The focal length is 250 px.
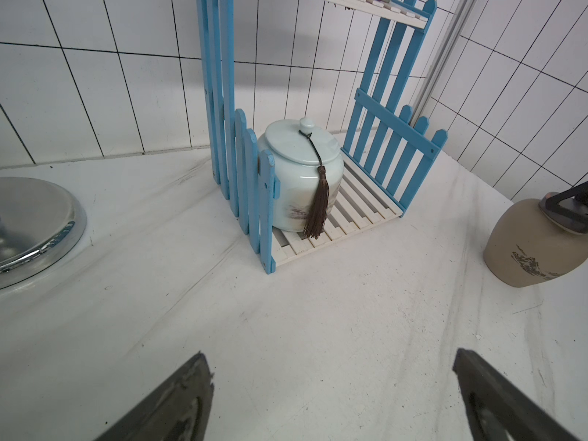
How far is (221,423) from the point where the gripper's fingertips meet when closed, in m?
0.19

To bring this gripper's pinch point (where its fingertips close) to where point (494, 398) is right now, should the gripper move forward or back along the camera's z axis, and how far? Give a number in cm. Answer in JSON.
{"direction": "back", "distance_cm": 3.2}

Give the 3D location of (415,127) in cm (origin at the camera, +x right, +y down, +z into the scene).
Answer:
(20.3, -14.5, 38.8)

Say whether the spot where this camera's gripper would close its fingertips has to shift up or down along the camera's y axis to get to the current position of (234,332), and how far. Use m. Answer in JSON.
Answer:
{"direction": "down", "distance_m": 0.064}

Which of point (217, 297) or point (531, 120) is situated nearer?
point (217, 297)

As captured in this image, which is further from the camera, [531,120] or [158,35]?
[531,120]

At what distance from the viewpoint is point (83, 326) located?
10.51 inches

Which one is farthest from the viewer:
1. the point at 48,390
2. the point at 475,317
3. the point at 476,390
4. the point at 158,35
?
the point at 158,35

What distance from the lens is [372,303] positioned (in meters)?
0.33

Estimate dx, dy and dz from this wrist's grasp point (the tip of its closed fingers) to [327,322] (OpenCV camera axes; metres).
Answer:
(0.031, 0.068, 0.207)

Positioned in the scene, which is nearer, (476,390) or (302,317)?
(476,390)

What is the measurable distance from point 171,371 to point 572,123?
890 millimetres

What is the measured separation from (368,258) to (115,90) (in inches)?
17.43

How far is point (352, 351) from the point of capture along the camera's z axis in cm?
28.2

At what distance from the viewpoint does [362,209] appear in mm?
443

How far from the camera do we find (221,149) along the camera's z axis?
355 mm

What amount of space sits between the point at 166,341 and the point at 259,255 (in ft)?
0.44

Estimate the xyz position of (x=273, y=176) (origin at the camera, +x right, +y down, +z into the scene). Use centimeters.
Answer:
(-1.6, -3.7, 23.2)

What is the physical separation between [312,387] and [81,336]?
0.23 meters

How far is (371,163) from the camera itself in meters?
0.49

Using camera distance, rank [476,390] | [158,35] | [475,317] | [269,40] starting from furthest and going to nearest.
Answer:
1. [269,40]
2. [158,35]
3. [475,317]
4. [476,390]

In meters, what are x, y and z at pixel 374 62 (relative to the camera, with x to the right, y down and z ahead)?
(0.137, -0.248, 0.401)

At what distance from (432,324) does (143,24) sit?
0.56 meters

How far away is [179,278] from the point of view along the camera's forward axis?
0.31 m

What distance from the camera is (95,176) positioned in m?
0.40

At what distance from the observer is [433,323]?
32.1 centimetres

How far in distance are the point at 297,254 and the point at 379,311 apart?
133 mm
